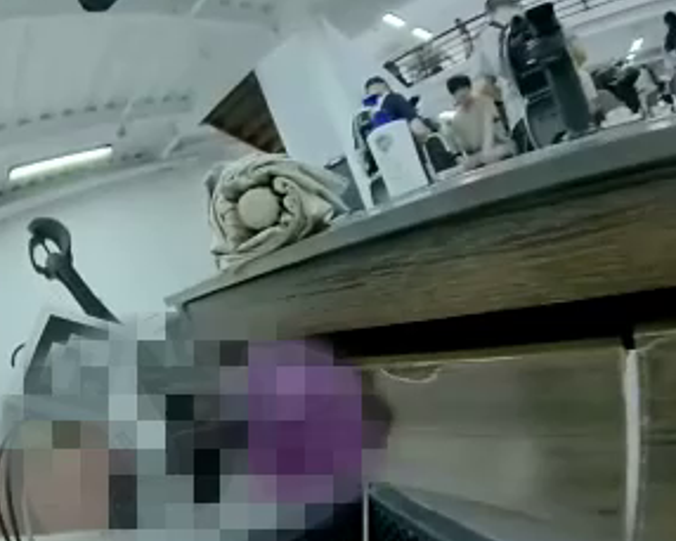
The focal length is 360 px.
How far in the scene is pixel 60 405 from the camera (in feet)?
0.521

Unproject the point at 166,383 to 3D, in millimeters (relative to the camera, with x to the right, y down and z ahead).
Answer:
(-108, 69, 206)

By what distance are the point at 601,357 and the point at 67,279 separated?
1.258 m

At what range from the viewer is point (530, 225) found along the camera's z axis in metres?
0.147

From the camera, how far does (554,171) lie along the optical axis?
0.429 ft

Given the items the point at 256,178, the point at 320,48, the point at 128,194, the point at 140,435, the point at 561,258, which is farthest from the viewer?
the point at 128,194

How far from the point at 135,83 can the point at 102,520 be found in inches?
167.88

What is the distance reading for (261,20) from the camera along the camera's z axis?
301.9cm

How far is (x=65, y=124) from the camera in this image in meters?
3.145

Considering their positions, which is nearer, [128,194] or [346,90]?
[346,90]

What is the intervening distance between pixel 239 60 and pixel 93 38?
1.543 meters

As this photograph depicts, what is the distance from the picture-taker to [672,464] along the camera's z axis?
134 millimetres

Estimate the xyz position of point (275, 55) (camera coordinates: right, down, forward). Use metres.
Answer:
(-0.661, -2.225, 3.463)

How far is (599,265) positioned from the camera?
133mm

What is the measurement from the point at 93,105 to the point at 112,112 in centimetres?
24.7

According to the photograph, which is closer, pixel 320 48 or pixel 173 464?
pixel 173 464

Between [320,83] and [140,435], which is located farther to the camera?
[320,83]

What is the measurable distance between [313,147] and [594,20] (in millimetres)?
5652

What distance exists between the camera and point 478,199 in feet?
0.502

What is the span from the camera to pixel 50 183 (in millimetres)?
3798

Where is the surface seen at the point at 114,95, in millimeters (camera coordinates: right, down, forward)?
(-2339, -1867, 3329)

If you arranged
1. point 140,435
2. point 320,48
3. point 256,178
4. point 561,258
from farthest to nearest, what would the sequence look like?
1. point 320,48
2. point 256,178
3. point 140,435
4. point 561,258
